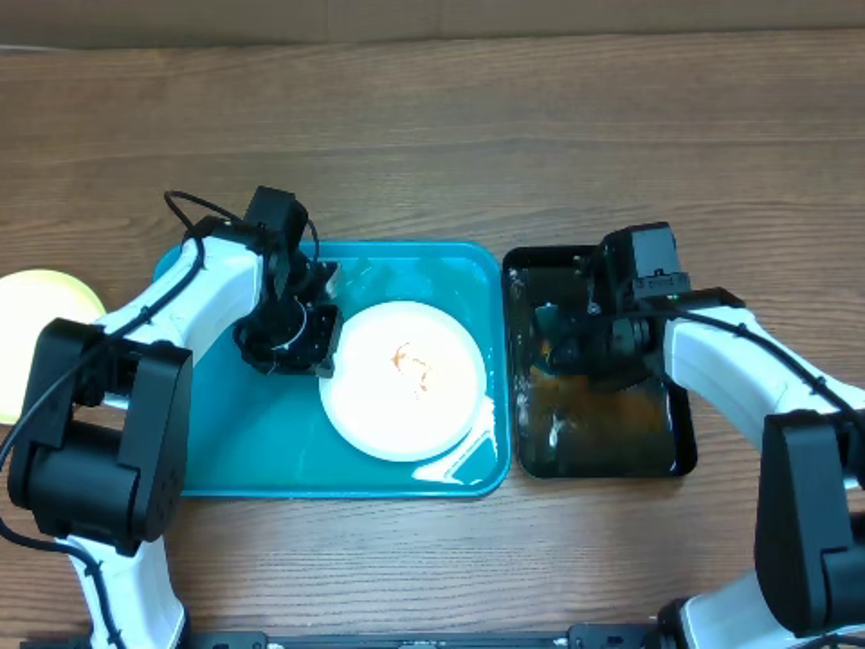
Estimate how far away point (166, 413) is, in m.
0.49
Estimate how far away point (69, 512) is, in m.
0.50
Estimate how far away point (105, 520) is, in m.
0.50
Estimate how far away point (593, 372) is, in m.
0.83
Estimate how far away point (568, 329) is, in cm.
82.9
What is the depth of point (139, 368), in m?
0.49
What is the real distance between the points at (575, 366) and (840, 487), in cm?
38.2
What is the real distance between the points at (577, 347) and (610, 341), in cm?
4.6
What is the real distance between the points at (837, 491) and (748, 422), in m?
0.10
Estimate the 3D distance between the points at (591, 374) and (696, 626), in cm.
26.0
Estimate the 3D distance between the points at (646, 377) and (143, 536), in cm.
55.1
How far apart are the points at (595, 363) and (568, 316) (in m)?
0.05
